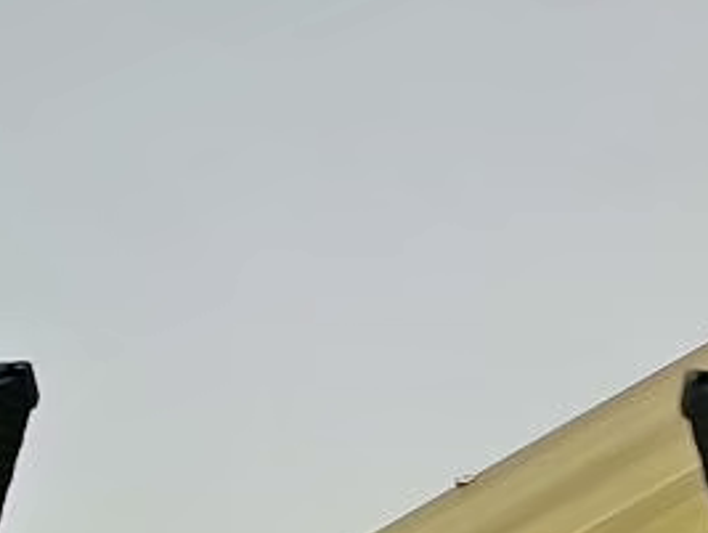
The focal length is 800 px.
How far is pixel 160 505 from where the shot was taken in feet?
2.47

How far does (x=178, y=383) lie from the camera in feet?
2.45

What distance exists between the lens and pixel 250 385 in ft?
2.47

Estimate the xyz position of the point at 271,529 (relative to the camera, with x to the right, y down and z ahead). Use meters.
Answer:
(-0.080, 0.256, 0.764)

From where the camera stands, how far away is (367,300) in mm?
759

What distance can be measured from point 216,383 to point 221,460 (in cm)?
7.5

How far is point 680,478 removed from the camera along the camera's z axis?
600mm

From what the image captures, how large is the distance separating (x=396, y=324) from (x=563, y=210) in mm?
192

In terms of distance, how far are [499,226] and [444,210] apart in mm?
56

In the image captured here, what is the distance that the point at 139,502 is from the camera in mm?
751

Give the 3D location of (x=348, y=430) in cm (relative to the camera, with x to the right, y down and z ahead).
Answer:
(-0.5, 15.9, 76.6)

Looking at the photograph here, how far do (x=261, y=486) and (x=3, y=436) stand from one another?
70.0 cm

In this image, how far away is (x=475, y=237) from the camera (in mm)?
765

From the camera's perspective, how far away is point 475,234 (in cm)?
76.5

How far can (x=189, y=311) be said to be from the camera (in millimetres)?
743

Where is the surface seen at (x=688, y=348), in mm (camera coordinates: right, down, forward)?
(327, 82, 794)
